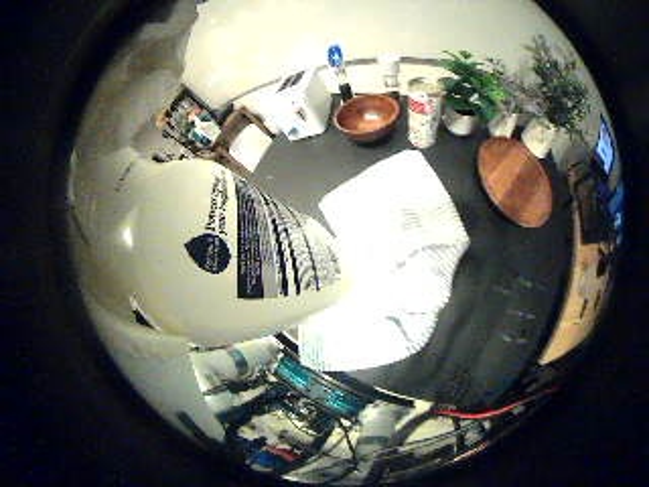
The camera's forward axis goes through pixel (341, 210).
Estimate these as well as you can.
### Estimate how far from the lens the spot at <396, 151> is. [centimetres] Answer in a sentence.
The camera sees the spot at <396, 151> at a depth of 41.0 cm.

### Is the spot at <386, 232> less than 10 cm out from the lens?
No

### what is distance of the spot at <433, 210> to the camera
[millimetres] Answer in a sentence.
From the lens, the spot at <433, 210> is about 313 mm away.

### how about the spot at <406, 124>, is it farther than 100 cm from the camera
No

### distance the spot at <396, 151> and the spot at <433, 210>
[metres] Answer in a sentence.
In the real scene, the spot at <396, 151> and the spot at <433, 210> are separated by 0.198 m, point to point.

